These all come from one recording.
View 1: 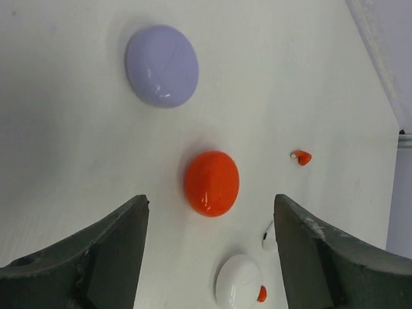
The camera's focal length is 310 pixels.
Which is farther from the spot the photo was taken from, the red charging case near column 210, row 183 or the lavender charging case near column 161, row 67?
red charging case
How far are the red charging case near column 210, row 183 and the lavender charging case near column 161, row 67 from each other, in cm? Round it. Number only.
8
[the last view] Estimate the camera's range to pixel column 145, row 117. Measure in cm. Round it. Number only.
19
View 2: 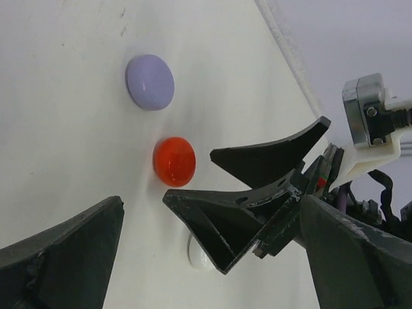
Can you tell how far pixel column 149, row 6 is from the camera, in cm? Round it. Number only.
30
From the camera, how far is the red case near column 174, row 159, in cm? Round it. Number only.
29
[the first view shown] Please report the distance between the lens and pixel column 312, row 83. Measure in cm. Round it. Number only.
37
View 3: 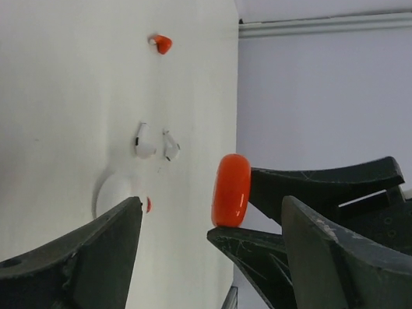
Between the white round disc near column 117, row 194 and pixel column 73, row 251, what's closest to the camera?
pixel column 73, row 251
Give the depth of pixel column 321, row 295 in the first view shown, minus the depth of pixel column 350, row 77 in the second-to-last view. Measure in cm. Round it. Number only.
-56
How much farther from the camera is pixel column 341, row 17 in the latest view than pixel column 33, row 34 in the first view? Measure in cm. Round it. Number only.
64
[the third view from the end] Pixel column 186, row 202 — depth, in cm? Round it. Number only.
22
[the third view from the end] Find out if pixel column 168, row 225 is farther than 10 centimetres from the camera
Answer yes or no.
Yes.
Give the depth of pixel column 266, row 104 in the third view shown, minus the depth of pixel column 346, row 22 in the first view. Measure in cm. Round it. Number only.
39
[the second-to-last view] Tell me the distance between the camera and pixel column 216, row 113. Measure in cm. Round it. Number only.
39
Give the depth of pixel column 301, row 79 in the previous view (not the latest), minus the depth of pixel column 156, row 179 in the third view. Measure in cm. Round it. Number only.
38
